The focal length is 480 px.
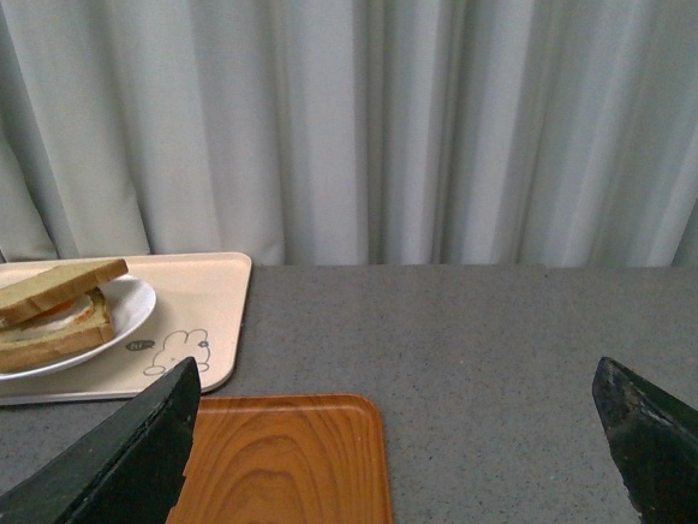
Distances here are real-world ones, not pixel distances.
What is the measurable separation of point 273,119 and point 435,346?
0.340 metres

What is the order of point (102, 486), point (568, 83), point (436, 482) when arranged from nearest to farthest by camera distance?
point (102, 486) → point (436, 482) → point (568, 83)

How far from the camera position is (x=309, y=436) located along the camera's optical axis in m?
0.424

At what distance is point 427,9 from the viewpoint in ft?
1.766

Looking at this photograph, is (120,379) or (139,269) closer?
(120,379)

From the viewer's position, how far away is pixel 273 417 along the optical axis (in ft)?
1.454

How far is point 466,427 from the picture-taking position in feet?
1.428

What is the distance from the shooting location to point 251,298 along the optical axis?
0.621m

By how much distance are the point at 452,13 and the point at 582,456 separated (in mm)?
478

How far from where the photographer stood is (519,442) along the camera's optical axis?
0.419 m

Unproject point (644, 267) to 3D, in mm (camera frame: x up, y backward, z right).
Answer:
(-8, -701, 436)

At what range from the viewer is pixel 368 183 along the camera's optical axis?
25.72 inches

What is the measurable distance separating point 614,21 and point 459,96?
0.188 metres

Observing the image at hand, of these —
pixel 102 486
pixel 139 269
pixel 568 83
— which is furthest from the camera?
pixel 139 269

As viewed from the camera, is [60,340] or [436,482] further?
[60,340]

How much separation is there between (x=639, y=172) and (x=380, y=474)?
54.7cm

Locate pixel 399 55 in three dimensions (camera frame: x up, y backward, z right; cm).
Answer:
(25.2, -58.3, 6.2)

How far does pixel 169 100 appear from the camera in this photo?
1.872 feet

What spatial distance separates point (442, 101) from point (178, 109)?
323 mm

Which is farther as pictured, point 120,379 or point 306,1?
point 306,1

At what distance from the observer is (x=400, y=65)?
587mm

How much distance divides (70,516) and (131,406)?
22mm

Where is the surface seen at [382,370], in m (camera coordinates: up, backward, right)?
(-0.114, -0.500, 0.035)
